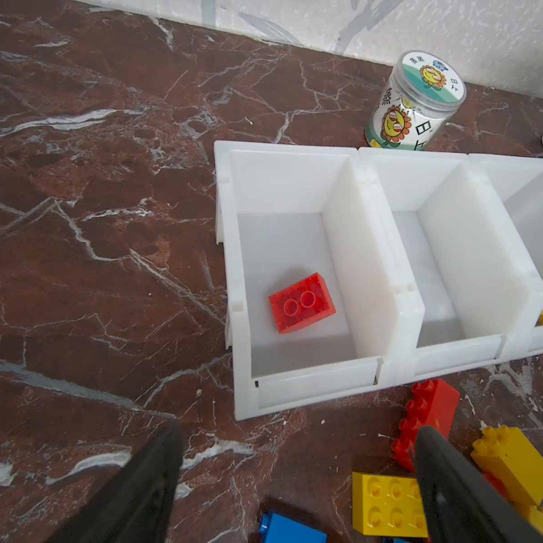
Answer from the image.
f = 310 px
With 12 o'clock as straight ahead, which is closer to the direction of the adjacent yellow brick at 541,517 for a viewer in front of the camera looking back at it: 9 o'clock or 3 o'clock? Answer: 9 o'clock
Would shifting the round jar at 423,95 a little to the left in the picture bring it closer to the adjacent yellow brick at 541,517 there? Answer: no
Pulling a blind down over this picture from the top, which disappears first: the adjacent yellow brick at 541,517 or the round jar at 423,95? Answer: the round jar
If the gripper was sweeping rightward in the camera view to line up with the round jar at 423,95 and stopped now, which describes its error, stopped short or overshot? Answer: stopped short
